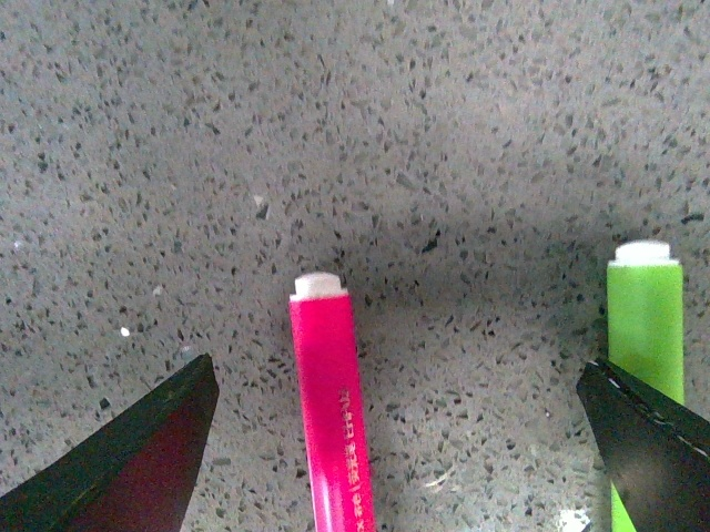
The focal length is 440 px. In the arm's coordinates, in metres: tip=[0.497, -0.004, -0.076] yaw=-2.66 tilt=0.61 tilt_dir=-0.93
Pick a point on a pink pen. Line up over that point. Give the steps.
Pink pen: at (322, 309)
Where the gripper would land: (391, 359)
Gap right in the image ≈ -0.016 m
Gap up in the image ≈ 0.014 m
Image right, in the arm's axes = (cos(yaw), sin(yaw)) = (cos(-2.66), sin(-2.66)) = (-0.886, -0.463)
Image up, in the arm's axes = (-sin(yaw), cos(yaw)) = (0.463, -0.886)
Move = gap right * image right + gap up * image up = -0.016 * (-0.886, -0.463) + 0.014 * (0.463, -0.886) = (0.021, -0.005) m
Target = tip + move = (0.497, -0.004) + (0.021, -0.005) = (0.518, -0.009) m
Distance to move = sqrt(0.021^2 + (-0.005)^2) = 0.022 m
Already lined up (within 0.02 m)? 0.022 >= 0.02, so no
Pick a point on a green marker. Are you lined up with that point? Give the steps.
Green marker: at (645, 279)
Where the gripper would land: (391, 359)
Gap right in the image ≈ 0.060 m
Gap up in the image ≈ 0.022 m
Image right, in the arm's axes = (cos(yaw), sin(yaw)) = (cos(-2.66), sin(-2.66)) = (-0.886, -0.463)
Image up, in the arm's axes = (-sin(yaw), cos(yaw)) = (0.463, -0.886)
Move = gap right * image right + gap up * image up = 0.060 * (-0.886, -0.463) + 0.022 * (0.463, -0.886) = (-0.043, -0.047) m
Target = tip + move = (0.497, -0.004) + (-0.043, -0.047) = (0.454, -0.051) m
Distance to move = sqrt((-0.043)^2 + (-0.047)^2) = 0.064 m
Lined up (within 0.02 m)? 0.064 >= 0.02, so no
